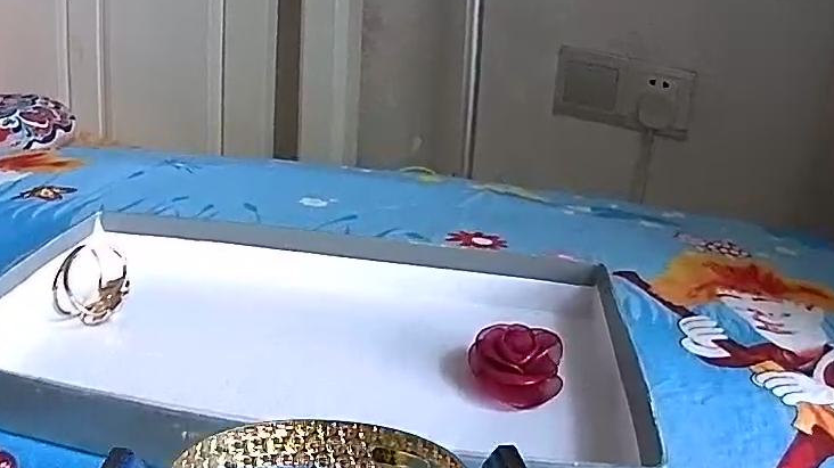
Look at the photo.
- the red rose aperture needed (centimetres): 3.9
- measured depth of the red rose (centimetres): 28.5
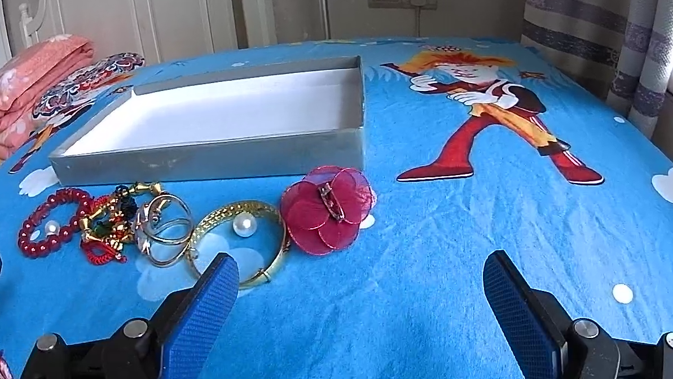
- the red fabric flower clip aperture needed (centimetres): 5.0
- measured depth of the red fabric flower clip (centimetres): 17.3
